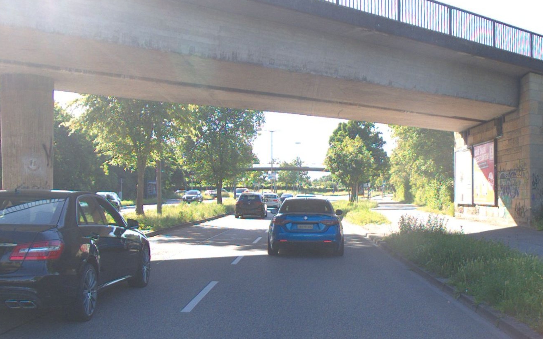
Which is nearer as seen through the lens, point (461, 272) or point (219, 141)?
point (461, 272)

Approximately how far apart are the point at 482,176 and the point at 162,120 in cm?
1524

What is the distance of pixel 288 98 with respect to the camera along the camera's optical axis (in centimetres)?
2298

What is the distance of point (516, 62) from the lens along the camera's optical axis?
22.8 meters

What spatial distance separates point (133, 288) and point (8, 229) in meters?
3.52

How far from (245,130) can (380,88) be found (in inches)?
1277

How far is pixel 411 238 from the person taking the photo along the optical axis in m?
17.0

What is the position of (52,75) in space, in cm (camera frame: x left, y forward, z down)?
(586, 1855, -242)

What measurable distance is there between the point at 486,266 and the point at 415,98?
13.6m

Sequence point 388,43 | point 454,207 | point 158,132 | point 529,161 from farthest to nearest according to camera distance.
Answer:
point 454,207, point 158,132, point 529,161, point 388,43

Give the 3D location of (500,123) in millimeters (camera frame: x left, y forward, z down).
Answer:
(-9880, 28302, -1916)

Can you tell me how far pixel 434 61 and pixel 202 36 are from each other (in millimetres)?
8927

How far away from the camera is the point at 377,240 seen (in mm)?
21109

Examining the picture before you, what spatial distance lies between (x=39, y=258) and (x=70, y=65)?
37.1 feet

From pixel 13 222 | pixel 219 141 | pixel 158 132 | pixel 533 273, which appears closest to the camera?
pixel 13 222

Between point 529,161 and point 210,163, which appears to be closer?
point 529,161

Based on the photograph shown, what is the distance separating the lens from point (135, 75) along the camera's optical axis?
18614mm

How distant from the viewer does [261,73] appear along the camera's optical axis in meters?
18.3

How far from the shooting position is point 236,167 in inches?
2158

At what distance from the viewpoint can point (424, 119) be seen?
97.1 feet

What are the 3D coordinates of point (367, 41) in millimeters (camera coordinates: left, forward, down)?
(-2778, 19390, -3547)

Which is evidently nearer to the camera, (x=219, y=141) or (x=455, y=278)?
(x=455, y=278)

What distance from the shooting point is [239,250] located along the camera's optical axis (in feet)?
59.1
